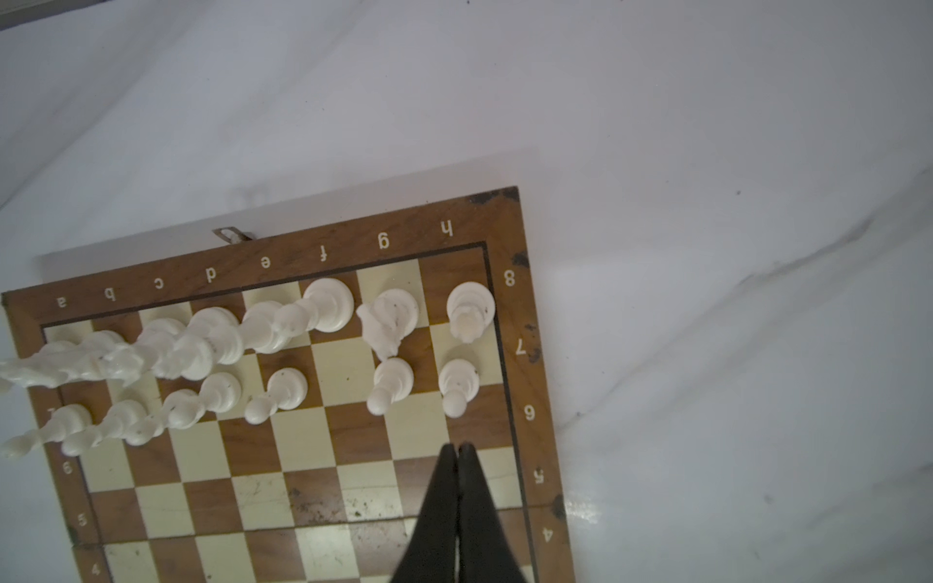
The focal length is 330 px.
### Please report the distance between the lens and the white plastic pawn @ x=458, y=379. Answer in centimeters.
12.4

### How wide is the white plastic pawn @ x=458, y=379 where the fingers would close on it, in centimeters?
1.5

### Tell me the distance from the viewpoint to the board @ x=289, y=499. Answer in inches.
5.7

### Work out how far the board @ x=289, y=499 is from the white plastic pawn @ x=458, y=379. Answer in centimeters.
9.6

